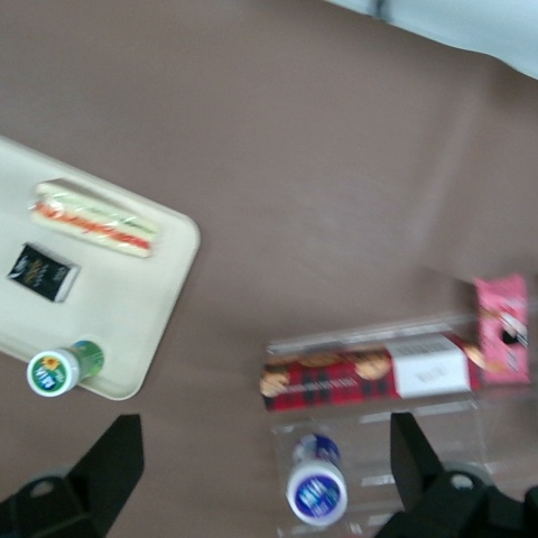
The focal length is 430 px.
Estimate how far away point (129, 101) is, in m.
0.578
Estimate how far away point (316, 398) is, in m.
0.461
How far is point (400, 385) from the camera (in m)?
0.457
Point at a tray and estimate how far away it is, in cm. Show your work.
Pixel: (119, 303)
Opposite edges: (3, 352), (81, 171)
Span in pixels = √((81 - 3)² + (352 - 171)²) = 197 px
Actual span ≈ 27.2 cm
Distance from the camera = focal length × actual span / span in pixels = 430 × 27.2 / 197 = 59.4 cm
